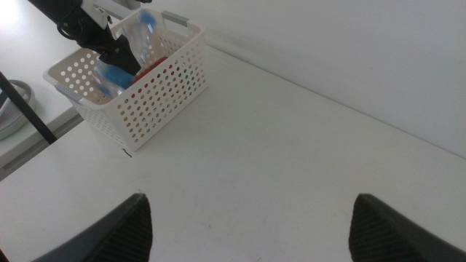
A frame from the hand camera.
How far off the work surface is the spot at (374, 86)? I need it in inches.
approximately 2.4 inches

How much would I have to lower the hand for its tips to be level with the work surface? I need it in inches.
approximately 15.4 inches

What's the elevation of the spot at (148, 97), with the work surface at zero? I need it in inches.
approximately 3.9 inches

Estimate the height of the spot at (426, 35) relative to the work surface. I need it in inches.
approximately 7.5 inches

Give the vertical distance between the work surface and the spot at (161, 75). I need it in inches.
approximately 4.7 inches

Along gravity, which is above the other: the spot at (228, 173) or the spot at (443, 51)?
the spot at (443, 51)

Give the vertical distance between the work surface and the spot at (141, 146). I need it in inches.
approximately 0.0 inches

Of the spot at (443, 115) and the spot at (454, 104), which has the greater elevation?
the spot at (454, 104)

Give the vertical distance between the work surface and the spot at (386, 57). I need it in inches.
approximately 5.1 inches

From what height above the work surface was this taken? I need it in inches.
approximately 19.9 inches

